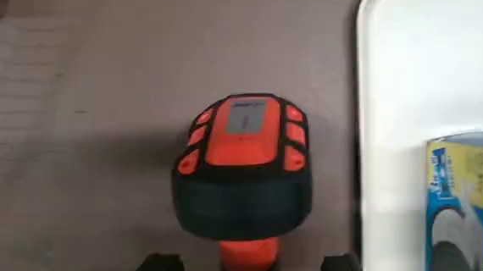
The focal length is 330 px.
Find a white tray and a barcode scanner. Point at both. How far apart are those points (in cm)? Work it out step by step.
White tray: pixel (451, 32), depth ~ 21.8 cm
Barcode scanner: pixel (241, 185), depth ~ 13.9 cm
Gap across the image ~ 16.3 cm
Depth gap = 21.8 - 13.9 = 7.9 cm
Total distance = sqrt(gap across the image**2 + depth gap**2) = sqrt(16.3**2 + 7.9**2) = 18.1 cm
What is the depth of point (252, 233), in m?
0.140
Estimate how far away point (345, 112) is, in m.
0.225
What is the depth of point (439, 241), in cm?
21.5
